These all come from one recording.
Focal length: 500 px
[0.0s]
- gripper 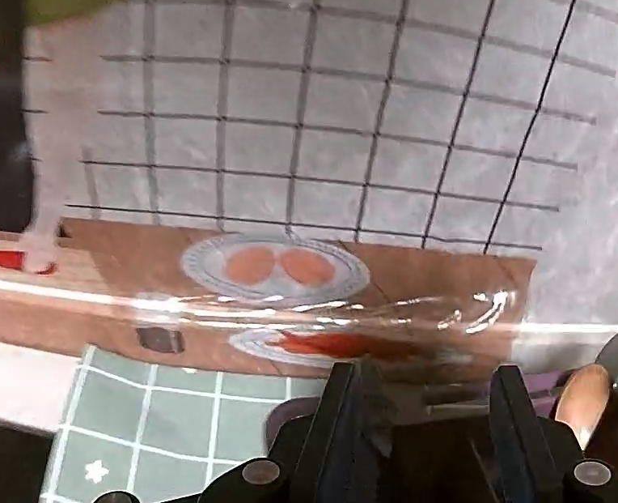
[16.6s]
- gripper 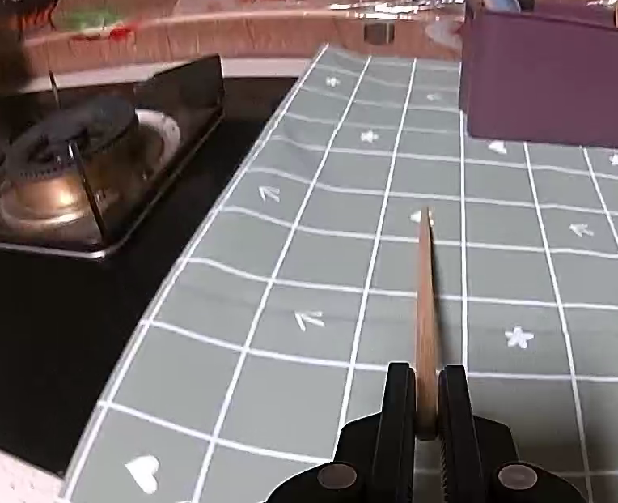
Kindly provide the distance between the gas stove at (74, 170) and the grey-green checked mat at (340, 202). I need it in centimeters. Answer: roughly 18.9 centimeters
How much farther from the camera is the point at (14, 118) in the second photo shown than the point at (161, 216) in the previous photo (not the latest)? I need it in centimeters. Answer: 23.2 centimeters
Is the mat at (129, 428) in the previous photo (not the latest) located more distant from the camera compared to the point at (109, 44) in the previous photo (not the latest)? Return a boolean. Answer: true
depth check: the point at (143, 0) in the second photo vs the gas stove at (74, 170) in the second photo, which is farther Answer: the point at (143, 0) in the second photo
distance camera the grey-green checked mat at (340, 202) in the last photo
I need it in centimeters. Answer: roughly 31.2 centimeters
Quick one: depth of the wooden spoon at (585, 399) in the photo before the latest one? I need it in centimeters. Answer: roughly 21.2 centimeters
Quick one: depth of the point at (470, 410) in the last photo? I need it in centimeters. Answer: roughly 9.8 centimeters
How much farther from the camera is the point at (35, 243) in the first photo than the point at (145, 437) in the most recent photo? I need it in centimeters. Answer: 11.4 centimeters
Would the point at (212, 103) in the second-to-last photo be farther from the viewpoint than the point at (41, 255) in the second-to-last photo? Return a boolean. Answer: false
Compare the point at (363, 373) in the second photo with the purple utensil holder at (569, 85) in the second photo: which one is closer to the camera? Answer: the point at (363, 373) in the second photo
